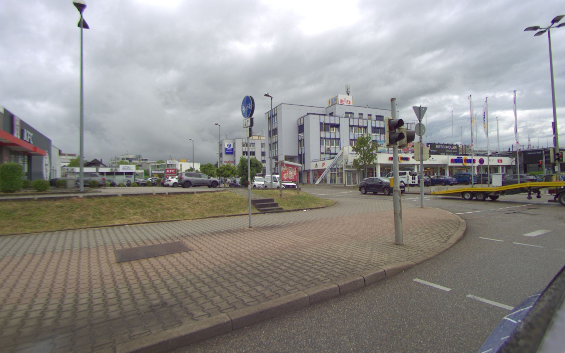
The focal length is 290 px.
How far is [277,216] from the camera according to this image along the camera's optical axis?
390 inches

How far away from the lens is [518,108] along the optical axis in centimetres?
3004

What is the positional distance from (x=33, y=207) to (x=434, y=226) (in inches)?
444

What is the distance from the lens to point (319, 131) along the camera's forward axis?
196 ft

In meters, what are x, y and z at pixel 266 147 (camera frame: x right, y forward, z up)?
(-2.94, 70.03, 5.88)

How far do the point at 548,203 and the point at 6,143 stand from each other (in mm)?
33924

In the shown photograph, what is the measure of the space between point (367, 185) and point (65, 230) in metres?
22.9

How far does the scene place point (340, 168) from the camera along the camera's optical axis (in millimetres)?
44579

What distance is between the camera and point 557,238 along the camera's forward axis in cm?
686

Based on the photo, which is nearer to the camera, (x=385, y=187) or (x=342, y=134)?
(x=385, y=187)

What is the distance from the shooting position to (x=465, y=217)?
9.54 metres

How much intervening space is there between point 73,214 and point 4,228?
1.49 meters

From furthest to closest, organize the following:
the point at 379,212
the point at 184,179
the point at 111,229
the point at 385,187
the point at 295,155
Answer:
1. the point at 295,155
2. the point at 184,179
3. the point at 385,187
4. the point at 379,212
5. the point at 111,229

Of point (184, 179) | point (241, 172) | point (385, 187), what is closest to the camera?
point (385, 187)

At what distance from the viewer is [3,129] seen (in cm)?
2067

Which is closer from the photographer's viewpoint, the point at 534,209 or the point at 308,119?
the point at 534,209

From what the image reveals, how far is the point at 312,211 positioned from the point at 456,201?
1054 cm

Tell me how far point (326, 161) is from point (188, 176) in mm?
29666

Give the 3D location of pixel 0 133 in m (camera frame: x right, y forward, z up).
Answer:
(-16.37, 17.20, 2.26)

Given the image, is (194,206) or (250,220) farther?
(194,206)

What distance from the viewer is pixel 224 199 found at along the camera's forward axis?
1118 cm

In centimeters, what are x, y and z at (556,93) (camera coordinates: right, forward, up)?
(1652, 1740, 457)

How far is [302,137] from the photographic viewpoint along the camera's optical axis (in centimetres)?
6181
